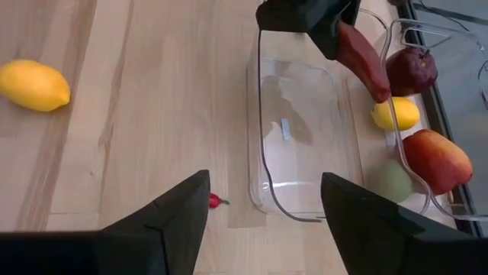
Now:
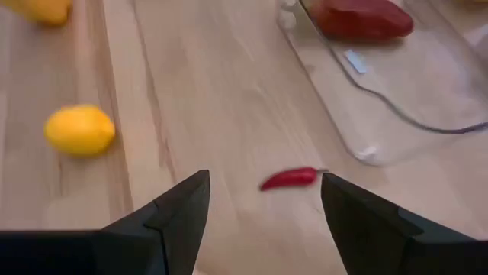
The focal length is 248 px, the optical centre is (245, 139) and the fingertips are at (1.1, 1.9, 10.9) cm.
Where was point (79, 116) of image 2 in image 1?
[41, 77]
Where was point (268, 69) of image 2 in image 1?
[221, 105]
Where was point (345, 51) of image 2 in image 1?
[283, 118]
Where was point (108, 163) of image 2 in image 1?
[49, 123]
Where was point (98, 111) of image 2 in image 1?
[61, 78]
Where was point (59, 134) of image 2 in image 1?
[13, 84]
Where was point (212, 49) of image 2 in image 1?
[185, 66]
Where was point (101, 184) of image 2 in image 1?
[35, 139]
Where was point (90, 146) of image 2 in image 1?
[39, 106]
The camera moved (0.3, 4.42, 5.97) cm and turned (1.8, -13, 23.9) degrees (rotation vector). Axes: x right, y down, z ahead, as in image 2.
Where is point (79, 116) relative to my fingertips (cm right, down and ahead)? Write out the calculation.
Match in image 1: (41, 77)
Lens distortion: small
Corrected for the turn = (41, 77) rotated by (-1.8, 13, -23.9) degrees = (116, 158)
Parallax in y = 158 - 116 = 42 px
Pixels from centre = 158 - 139 = 19 px
Depth = (focal length · move down - pixels from centre · move ahead) / parallax = (248 · 4.42 - 19 · 5.97) / 42 = (1096.16 - 113.43) / 42 = 982.73 / 42 = 23.4 cm
Right of the camera ≈ -15.8 cm
Down from the camera ≈ -2.2 cm
From the fingertips = (right, down, depth) - fingertips = (-15.8, -2.2, 23.4) - (1.1, 1.9, 10.9) = (-16.9, -4.1, 12.5) cm
Between the fingers? no
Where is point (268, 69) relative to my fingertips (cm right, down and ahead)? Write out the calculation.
Match in image 1: (221, 105)
Lens distortion: small
Corrected for the turn = (221, 105) rotated by (-1.8, 13, -23.9) degrees = (266, 114)
Parallax in y = 114 - 69 = 45 px
Pixels from centre = 114 - 139 = -25 px
Depth = (focal length · move down - pixels from centre · move ahead) / parallax = (248 · 4.42 - (-25) · 5.97) / 45 = (1096.16 - (-149.25)) / 45 = 1245.41 / 45 = 27.7 cm
Right of the camera = (x - centre x) · depth / focal length = (268 - 245) · 27.7 / 248 = 2.6 cm
Down from the camera = (y - centre y) · depth / focal length = (69 - 139) · 27.7 / 248 = -7.8 cm
From the fingertips = (right, down, depth) - fingertips = (2.6, -7.8, 27.7) - (1.1, 1.9, 10.9) = (1.5, -9.7, 16.8) cm
Between the fingers? no
